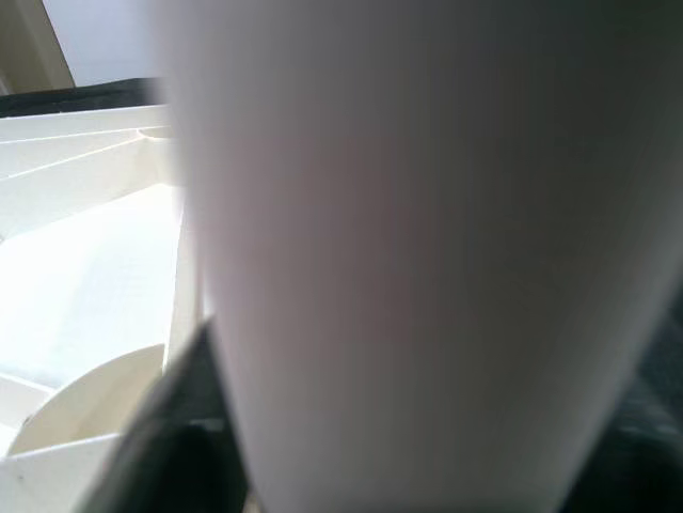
Depth reading at the surface at column 83, row 292? (Unit: centimeters) -> Roughly 19.4 cm.
how far away is the surface at column 322, row 264 from the camera in this shot
(Unit: centimeters) -> Roughly 5.4 cm.
The surface at column 217, row 73 — depth? (Unit: centimeters) -> Roughly 6.1 cm.
What distance is the surface at column 490, row 115 from the camera at? (Unit: centimeters) -> Roughly 4.6 cm.
what depth is the surface at column 247, row 134 at
(Unit: centimeters) -> Roughly 5.7 cm.
